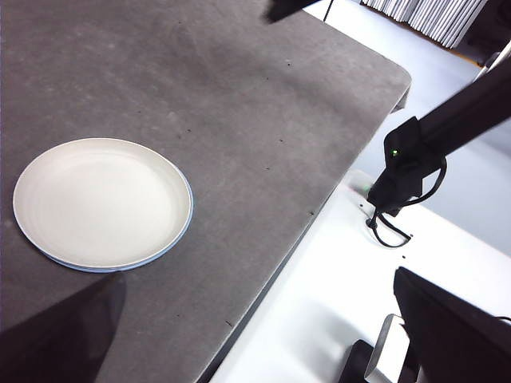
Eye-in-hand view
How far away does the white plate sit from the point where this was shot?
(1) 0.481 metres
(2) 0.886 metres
(1)
